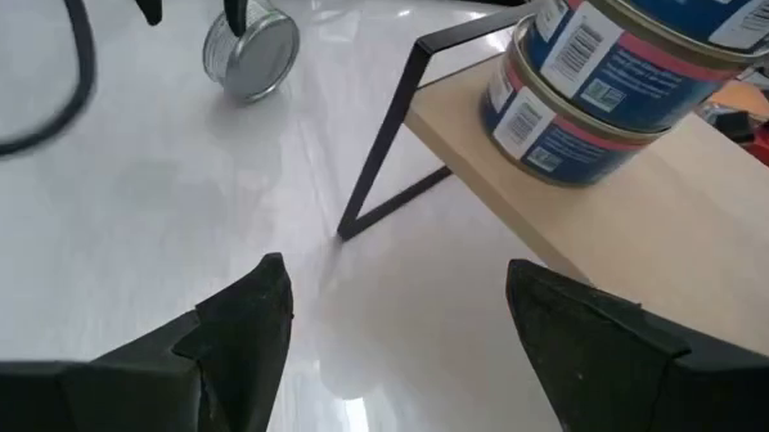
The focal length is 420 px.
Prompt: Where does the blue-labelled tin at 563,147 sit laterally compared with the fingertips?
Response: Should be 0.081 meters to the right.

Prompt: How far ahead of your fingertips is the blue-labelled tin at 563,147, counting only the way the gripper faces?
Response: Estimated 0.092 meters.

